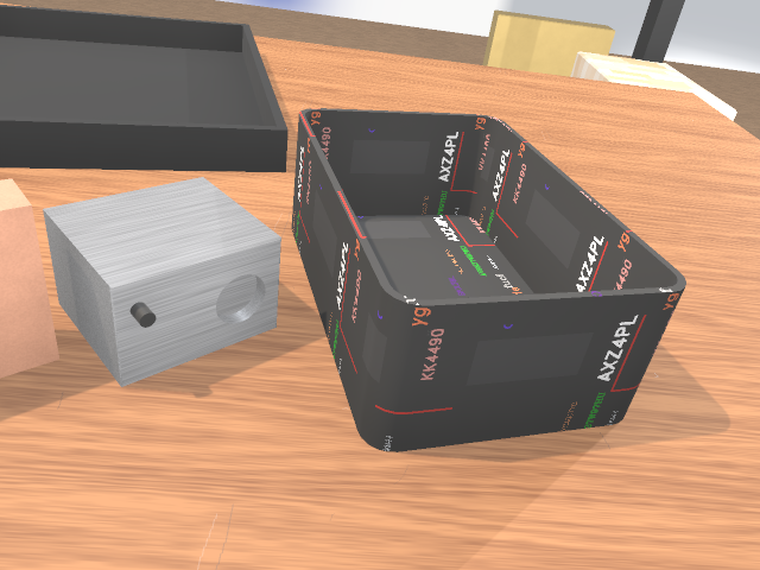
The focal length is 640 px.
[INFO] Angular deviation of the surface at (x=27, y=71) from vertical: 90 deg
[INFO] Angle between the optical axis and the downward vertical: 57 deg
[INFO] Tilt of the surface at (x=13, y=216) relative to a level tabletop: 90 deg
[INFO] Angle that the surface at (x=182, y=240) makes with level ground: 0 deg
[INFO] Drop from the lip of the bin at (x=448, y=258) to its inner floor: 55 millimeters
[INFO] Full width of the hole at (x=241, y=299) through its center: 20 millimeters
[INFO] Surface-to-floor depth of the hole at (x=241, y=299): 6 millimeters
